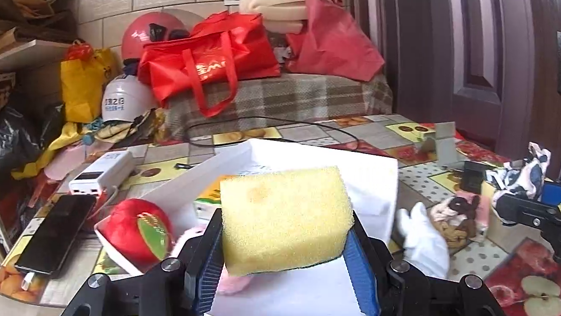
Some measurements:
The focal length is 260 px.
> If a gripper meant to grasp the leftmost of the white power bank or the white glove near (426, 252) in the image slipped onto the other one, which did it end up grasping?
The white glove.
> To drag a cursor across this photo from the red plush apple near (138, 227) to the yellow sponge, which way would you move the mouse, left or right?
Right.
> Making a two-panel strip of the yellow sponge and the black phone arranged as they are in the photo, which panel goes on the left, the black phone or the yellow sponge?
The black phone.
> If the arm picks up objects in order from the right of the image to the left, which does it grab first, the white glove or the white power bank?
The white glove.
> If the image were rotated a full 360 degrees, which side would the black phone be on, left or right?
Left.
